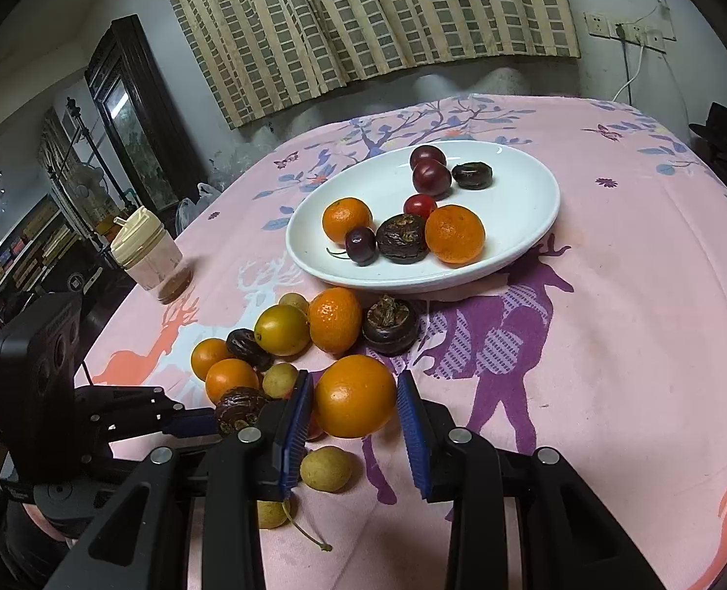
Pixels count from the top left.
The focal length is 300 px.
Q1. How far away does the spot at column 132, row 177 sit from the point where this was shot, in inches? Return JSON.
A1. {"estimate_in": 54.3}

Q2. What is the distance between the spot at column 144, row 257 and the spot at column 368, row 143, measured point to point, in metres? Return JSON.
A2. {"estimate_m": 0.396}

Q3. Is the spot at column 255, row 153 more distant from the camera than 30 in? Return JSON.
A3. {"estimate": true}

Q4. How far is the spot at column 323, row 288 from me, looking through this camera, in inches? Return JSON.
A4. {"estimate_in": 9.9}

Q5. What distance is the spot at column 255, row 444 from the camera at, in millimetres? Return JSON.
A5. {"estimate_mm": 71}

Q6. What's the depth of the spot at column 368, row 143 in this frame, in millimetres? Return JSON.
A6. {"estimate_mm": 477}

